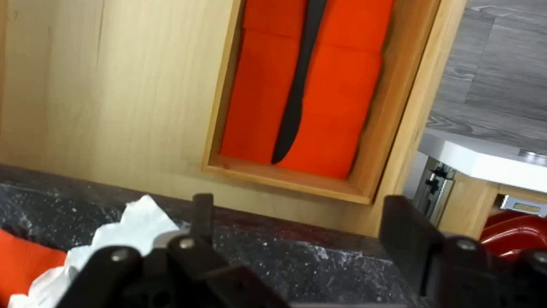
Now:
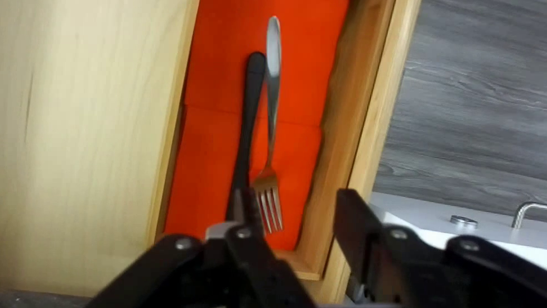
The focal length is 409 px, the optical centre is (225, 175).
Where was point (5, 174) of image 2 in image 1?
[81, 92]
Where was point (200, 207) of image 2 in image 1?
[255, 130]
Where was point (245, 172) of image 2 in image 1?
[299, 96]
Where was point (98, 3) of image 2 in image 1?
out of view
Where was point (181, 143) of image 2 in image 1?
[238, 67]
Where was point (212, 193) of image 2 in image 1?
[267, 117]
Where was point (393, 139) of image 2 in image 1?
[475, 94]
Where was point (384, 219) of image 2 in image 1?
[441, 148]
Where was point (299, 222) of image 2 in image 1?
[353, 151]
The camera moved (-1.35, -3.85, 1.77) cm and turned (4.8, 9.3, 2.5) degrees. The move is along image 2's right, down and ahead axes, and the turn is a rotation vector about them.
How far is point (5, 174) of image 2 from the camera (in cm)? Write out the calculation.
Same point in image 1: (81, 92)
Lens distortion: small
Corrected for the turn = (81, 92) rotated by (-4.8, -9.3, -2.5) degrees = (1, 131)
Parallax in y = 131 - 174 = -43 px
Pixels from centre = 131 - 175 = -44 px
Depth = (focal length * move down - pixels from centre * move ahead) / parallax = (409 * (-3.85) - (-44) * 1.77) / (-43) = (-1574.65 - (-77.88)) / (-43) = -1496.77 / (-43) = 34.8 cm
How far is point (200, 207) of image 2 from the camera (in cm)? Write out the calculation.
Same point in image 1: (255, 130)
Lens distortion: small
Corrected for the turn = (255, 130) rotated by (-4.8, -9.3, -2.5) degrees = (187, 165)
Parallax in y = 165 - 207 = -42 px
Pixels from centre = 165 - 175 = -10 px
Depth = (focal length * move down - pixels from centre * move ahead) / parallax = (409 * (-3.85) - (-10) * 1.77) / (-42) = (-1574.65 - (-17.7)) / (-42) = -1556.95 / (-42) = 37.1 cm
